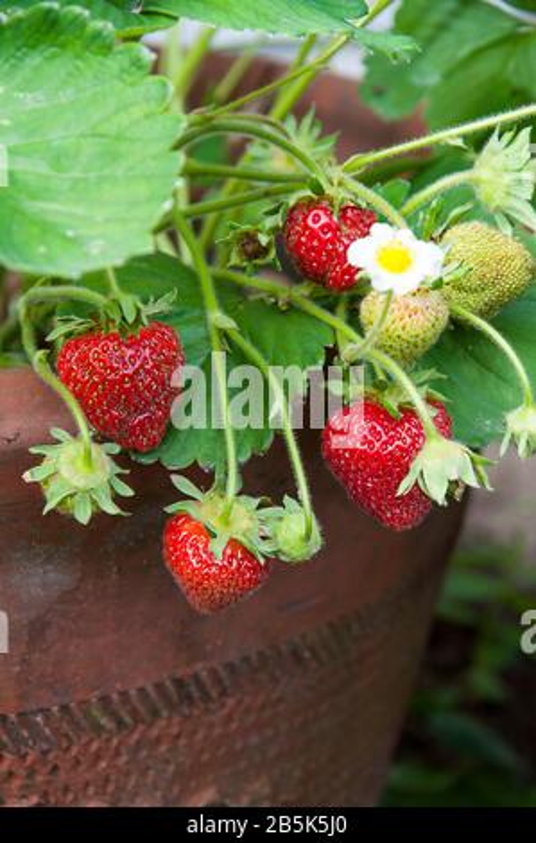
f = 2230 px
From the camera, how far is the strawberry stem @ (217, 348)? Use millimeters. Around 564 millimeters.
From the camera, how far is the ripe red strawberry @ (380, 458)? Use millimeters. Around 546 millimeters.
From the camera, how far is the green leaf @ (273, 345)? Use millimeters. Around 589 millimeters.
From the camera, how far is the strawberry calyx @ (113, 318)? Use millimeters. Around 547 millimeters.
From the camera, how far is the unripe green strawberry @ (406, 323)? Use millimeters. Around 538 millimeters.
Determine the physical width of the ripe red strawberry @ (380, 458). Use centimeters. Around 3.0 centimeters.
